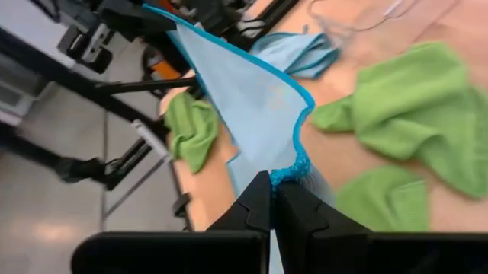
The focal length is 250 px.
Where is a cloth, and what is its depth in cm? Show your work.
Location: (414, 110)
Opposite edges: (397, 159), (447, 47)
Apparent size = √((447 − 397)² + (159 − 47)²) = 123 px
True size ≈ 17.6 cm
Distance = focal length × true size / apparent size = 250 × 17.6 / 123 = 35.8 cm
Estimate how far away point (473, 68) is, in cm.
36.0
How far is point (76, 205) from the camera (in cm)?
289.6
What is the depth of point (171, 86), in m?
0.686
